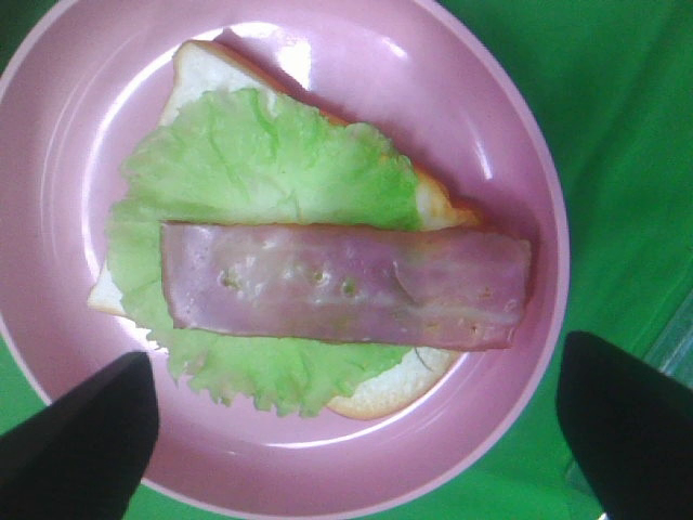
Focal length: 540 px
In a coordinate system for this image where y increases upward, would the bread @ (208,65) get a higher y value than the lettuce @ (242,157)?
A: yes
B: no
A
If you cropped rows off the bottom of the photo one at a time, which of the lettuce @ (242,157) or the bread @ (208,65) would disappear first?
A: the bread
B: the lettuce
B
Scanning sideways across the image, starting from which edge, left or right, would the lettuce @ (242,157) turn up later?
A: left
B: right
B
